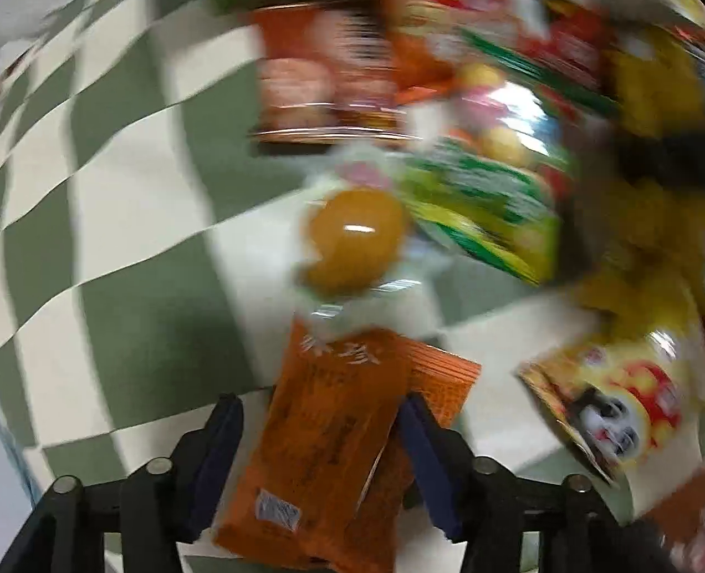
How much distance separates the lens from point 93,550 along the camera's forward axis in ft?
0.133

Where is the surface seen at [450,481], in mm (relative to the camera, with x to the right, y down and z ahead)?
(24, 44, 67)

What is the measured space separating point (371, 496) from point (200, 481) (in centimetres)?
5.9

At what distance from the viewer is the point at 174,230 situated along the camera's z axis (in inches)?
4.63

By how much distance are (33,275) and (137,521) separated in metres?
0.144

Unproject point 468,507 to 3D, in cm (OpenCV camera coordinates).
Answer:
(2.7, 4.8, 6.1)

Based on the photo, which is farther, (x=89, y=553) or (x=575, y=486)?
(x=575, y=486)

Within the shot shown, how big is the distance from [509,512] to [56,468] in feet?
0.625

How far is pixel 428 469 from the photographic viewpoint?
7.7cm

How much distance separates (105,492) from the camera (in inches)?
2.17

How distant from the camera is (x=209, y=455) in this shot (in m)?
0.072

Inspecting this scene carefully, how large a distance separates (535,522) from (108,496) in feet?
0.341

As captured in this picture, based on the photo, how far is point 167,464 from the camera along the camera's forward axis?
0.065m

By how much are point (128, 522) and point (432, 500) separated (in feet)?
0.232

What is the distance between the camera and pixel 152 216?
11.8 centimetres

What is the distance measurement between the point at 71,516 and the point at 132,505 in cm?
1.7

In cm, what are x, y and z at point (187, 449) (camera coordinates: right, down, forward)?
(-4.3, 4.2, 7.3)

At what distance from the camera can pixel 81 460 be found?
0.342 feet

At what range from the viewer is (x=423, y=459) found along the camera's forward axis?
0.264ft
